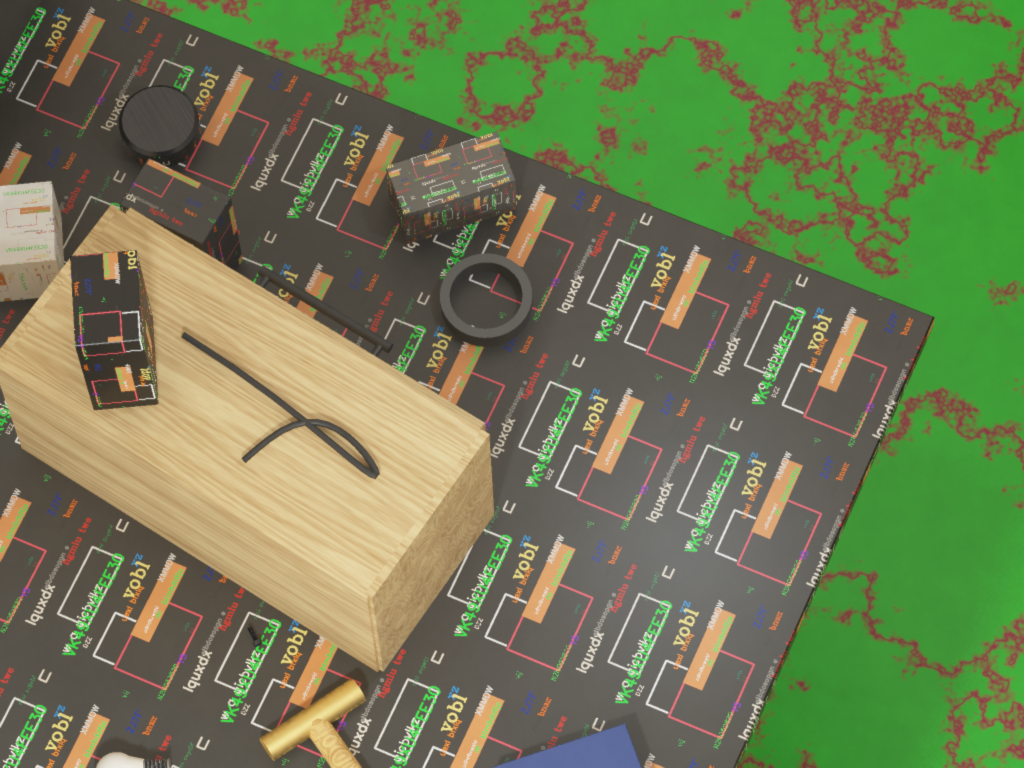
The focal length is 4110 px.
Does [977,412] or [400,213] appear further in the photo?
[977,412]

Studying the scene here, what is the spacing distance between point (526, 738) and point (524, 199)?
597 mm

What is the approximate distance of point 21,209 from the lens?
4.254 meters

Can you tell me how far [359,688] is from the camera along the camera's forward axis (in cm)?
411.2

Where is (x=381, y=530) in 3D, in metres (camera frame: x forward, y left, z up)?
(3.971, 0.126, -0.142)

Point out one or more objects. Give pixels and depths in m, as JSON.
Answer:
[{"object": "hammer", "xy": [318, 727], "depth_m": 4.098}]

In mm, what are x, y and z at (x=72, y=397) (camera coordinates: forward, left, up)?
(4031, 431, -13)

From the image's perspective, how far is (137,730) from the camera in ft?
13.539

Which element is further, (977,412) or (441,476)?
(977,412)

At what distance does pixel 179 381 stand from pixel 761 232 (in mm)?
1261

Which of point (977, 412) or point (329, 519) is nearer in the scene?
point (329, 519)

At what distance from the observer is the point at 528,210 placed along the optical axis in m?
4.343

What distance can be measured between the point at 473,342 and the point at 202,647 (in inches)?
16.91

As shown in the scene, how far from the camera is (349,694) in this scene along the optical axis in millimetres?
4110

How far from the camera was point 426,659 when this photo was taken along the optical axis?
13.617ft

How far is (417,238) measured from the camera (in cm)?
432.5

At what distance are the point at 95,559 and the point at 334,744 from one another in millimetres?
325

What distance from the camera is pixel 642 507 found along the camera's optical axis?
13.812ft
